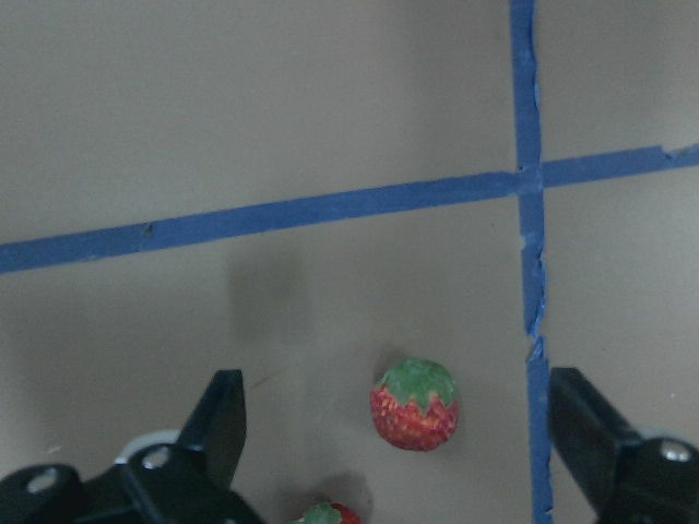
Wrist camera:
1. How far off is the strawberry near (x=413, y=399) from the hand's fingertips (cm)? No need to be exact.
About 2cm
